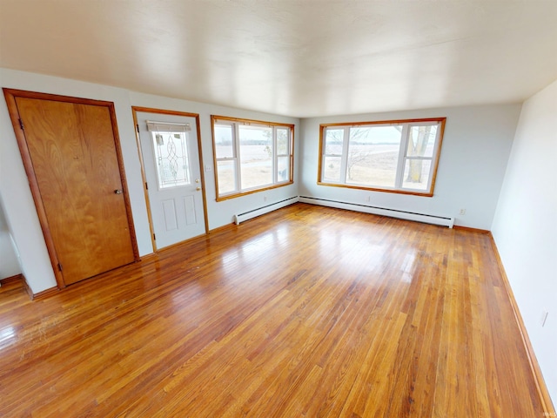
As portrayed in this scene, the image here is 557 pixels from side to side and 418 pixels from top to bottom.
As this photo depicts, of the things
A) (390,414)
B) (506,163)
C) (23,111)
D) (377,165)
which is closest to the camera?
(390,414)

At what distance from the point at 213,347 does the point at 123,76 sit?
8.63ft

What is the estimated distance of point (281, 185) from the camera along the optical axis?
19.3 feet

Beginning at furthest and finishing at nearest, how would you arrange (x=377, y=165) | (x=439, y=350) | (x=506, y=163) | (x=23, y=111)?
(x=377, y=165)
(x=506, y=163)
(x=23, y=111)
(x=439, y=350)

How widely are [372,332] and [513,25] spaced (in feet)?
7.37

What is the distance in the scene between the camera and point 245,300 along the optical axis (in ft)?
7.86

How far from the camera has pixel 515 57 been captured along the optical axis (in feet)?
5.57

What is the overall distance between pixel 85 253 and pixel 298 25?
3.22 meters

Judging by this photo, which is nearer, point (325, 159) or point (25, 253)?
point (25, 253)

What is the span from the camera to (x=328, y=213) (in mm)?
5445

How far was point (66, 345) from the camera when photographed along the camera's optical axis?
187 cm

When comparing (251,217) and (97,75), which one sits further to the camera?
(251,217)

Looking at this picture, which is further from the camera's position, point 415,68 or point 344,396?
point 415,68

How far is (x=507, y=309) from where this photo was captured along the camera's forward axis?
89.0 inches

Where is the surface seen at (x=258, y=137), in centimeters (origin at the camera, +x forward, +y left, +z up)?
(507, 43, 159)

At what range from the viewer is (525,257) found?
2230 millimetres

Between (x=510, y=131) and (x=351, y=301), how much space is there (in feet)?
13.1

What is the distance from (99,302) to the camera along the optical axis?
2375 mm

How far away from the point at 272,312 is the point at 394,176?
4.17m

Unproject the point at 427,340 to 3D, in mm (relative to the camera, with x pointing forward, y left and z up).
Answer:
(1911, -1248, -1096)

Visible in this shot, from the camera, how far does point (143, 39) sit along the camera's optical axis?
4.54ft

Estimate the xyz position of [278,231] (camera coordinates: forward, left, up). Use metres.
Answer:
(4.36, -0.01, -0.42)

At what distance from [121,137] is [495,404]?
13.6ft
